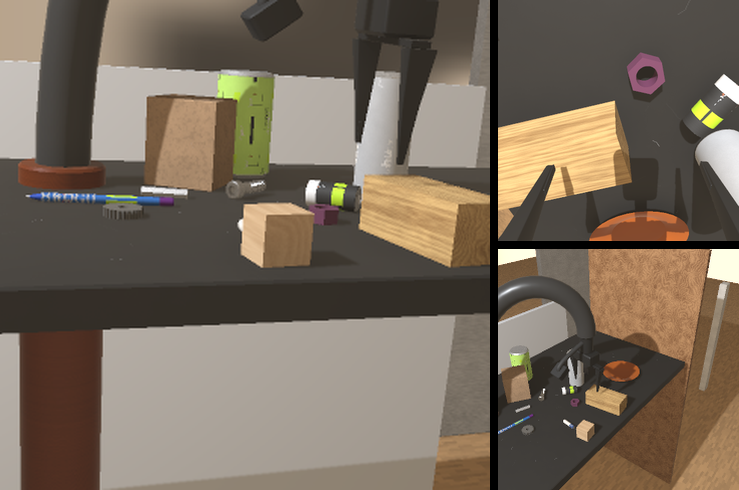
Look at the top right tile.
How far ahead of the fingertips is the block near 541,143, measured along the gripper's pointing direction? Measure in mm. Leave out the unit. 23
Relative to the gripper, is the battery near 714,106 on the left? (Y/N) N
Which sits nearest the claw tips: the nut near 650,82 or the plate near 639,236? nut
